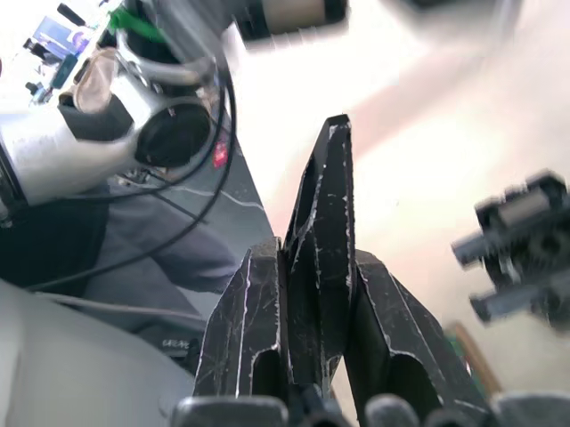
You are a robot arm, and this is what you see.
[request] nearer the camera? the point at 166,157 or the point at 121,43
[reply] the point at 121,43
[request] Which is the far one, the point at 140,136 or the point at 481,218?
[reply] the point at 140,136
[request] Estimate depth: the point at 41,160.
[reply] 24.3 centimetres
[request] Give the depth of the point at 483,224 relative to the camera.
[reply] 16.0 centimetres
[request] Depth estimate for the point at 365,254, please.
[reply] 8.3 centimetres
